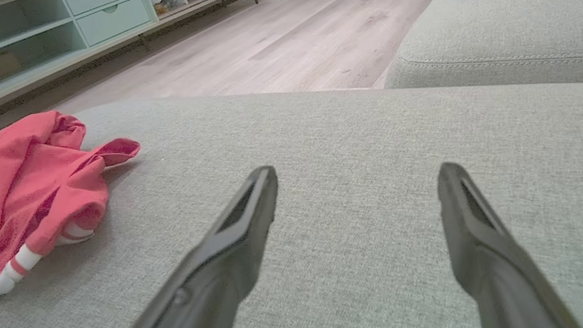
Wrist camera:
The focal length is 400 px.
### Which is farther from the spot the photo was taken from, the point at (450,308) or the point at (80,250)?
(a) the point at (80,250)
(b) the point at (450,308)
a

### Which one's nearer, the point at (282,269) or the point at (463,66)?
(a) the point at (282,269)
(b) the point at (463,66)
a

### How far into the scene is the point at (465,147), counting from the camera?
(a) 0.11 m
(b) 0.52 m
(c) 0.24 m
c

### What's the depth to the point at (561,267)?
(a) 0.23 m
(b) 0.15 m
(c) 0.36 m
(d) 0.10 m
b

### distance from camera to the point at (43,176)?
(a) 0.17 m
(b) 0.33 m
b

### Between the point at (282,269) and the point at (465,147), what's the distance?
(a) 0.07 m
(b) 0.14 m
(c) 0.10 m
b

